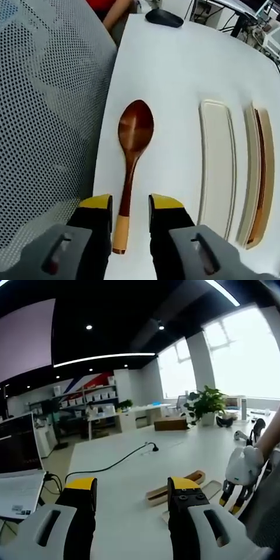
- Need depth of the spot at (x=24, y=70) from the camera. (in millimeters)
- Around 71 mm.
- I want to know how far the cutlery case at (x=236, y=171) is from the camera. (in millimeters)
- Around 154 mm.
- For the spot at (x=22, y=157) and the white table at (x=172, y=69), whose distance to the camera is larger?
- The white table at (x=172, y=69).
- Is the spot at (x=84, y=171) more remote from the camera than the spot at (x=34, y=57)?
- Yes.
- How distant is the spot at (x=24, y=70) from the cutlery case at (x=236, y=171)? (in millimeters)
- Around 271 mm.
- I'm wondering how far the spot at (x=22, y=157) is from the white table at (x=172, y=69). (in millimeters)
- Around 235 mm.
